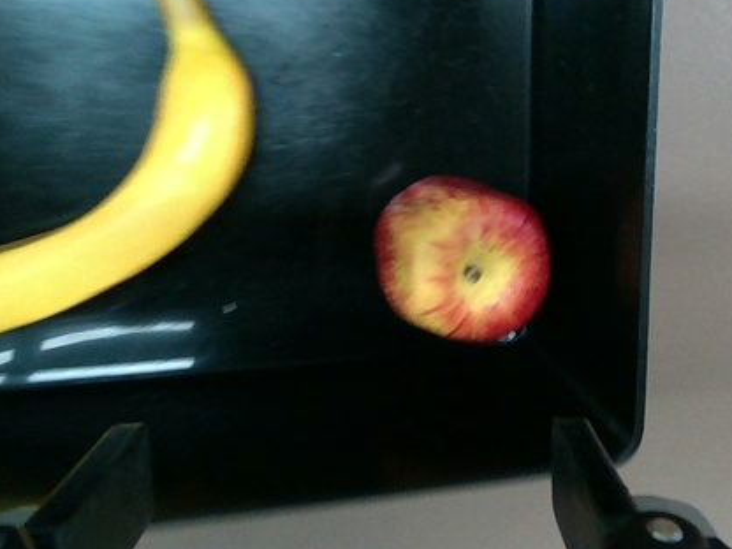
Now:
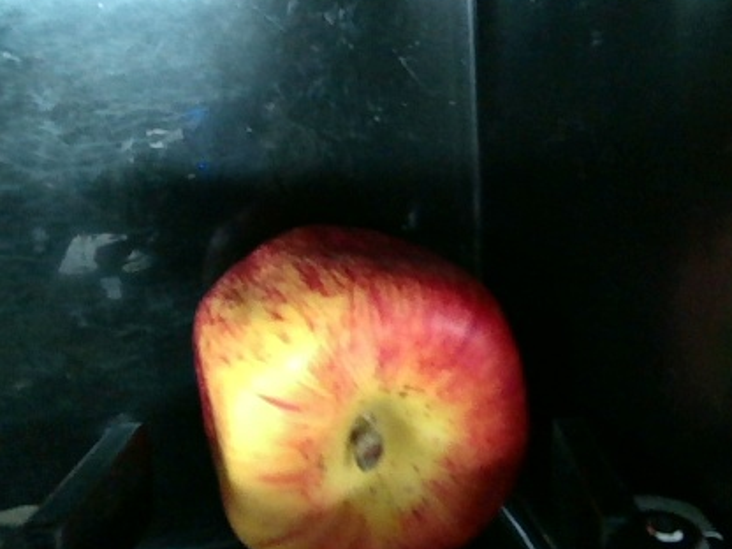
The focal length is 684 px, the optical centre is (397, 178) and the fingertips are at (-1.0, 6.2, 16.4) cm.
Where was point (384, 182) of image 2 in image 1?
[477, 155]
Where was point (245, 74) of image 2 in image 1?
[405, 93]
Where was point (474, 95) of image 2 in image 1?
[528, 111]
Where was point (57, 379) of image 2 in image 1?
[297, 248]
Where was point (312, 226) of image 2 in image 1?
[440, 175]
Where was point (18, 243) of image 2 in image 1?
[283, 175]
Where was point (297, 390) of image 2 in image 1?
[446, 240]
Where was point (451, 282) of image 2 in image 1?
[515, 201]
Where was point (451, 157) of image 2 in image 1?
[514, 145]
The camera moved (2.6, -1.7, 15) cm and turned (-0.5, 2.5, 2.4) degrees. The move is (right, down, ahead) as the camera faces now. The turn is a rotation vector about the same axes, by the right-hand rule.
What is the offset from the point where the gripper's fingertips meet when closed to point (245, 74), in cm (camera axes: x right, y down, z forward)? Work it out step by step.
Same point in image 1: (405, 93)
Lens distortion: small
With the camera's turn undone = (405, 93) rotated by (0.5, -2.5, -2.4) degrees = (371, 87)
Parallax in x = 371 - 245 = 126 px
Pixels from centre = 371 - 397 = -26 px
Depth = (focal length * move right - pixels from centre * move ahead) / parallax = (684 * 2.6 - (-26) * 15) / 126 = (1778.4 - (-390)) / 126 = 2168.4 / 126 = 17.2 cm
Right of the camera = (x - centre x) * depth / focal length = (245 - 397) * 17.2 / 684 = -3.8 cm
Down from the camera = (y - centre y) * depth / focal length = (74 - 178) * 17.2 / 684 = -2.6 cm
Offset = (right, down, depth) - fingertips = (-3.8, -2.6, 17.2) - (-1.0, 6.2, 16.4) = (-2.8, -8.8, 0.8) cm
Would closing now pinch that exact spot? no
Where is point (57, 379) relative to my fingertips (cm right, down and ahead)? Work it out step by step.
Same point in image 1: (297, 248)
Lens distortion: small
With the camera's turn undone = (297, 248) rotated by (0.5, -2.5, -2.4) degrees = (269, 247)
Parallax in x = 269 - 57 = 212 px
Pixels from centre = 269 - 397 = -128 px
Depth = (focal length * move right - pixels from centre * move ahead) / parallax = (684 * 2.6 - (-128) * 15) / 212 = (1778.4 - (-1920)) / 212 = 3698.4 / 212 = 17.4 cm
Right of the camera = (x - centre x) * depth / focal length = (57 - 397) * 17.4 / 684 = -8.6 cm
Down from the camera = (y - centre y) * depth / focal length = (379 - 178) * 17.4 / 684 = 5.1 cm
Offset = (right, down, depth) - fingertips = (-8.6, 5.1, 17.4) - (-1.0, 6.2, 16.4) = (-7.6, -1.1, 1.0) cm
Would closing now pinch that exact spot? no
